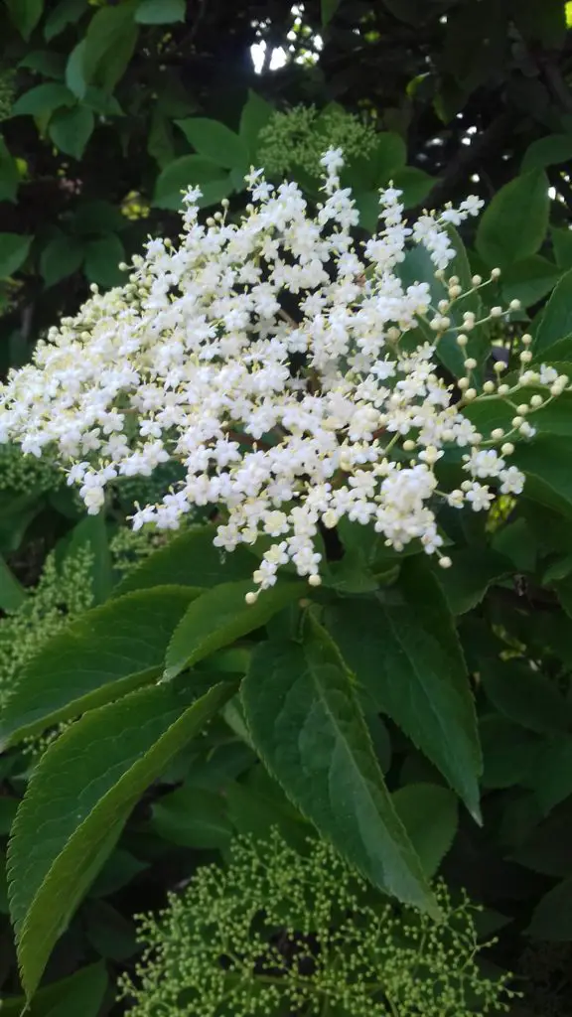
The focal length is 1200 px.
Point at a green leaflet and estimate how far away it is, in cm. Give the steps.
Pixel: (90, 806)
Edge pixels: (24, 986), (170, 684)
Size in the image = √((170 − 24)² + (986 − 684)²) = 335 px
True size ≈ 9.5 cm
Distance from the camera = focal length × true size ÷ size in the image = 1200 × 9.5 ÷ 335 = 34.0 cm
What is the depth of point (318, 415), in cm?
33.6
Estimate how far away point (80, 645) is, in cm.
36.4
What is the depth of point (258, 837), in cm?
43.8
